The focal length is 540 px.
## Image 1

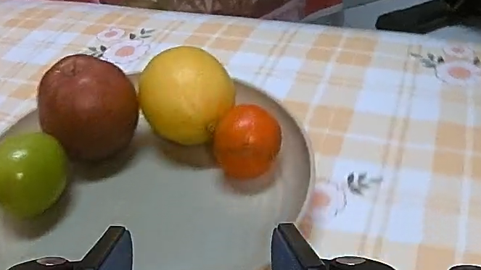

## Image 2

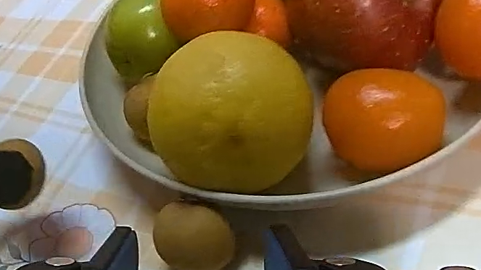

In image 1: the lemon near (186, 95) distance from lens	12 inches.
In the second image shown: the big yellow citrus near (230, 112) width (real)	2 inches.
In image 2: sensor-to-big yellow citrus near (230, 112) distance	6 inches.
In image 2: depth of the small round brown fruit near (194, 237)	7 inches.
